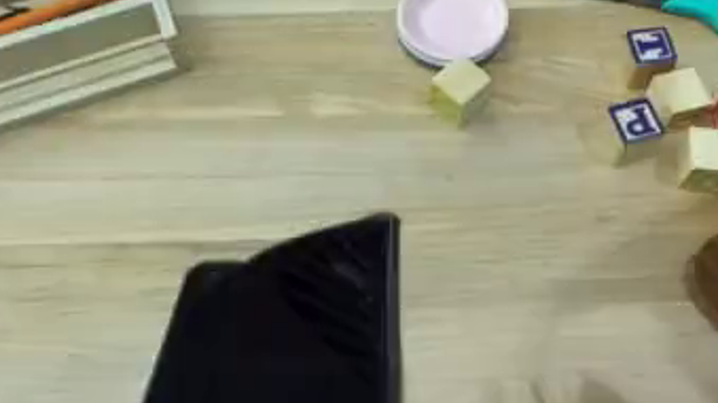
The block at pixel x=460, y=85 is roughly 4 cm across.
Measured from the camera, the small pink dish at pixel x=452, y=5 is 58 cm away.
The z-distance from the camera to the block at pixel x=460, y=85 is 51 cm.
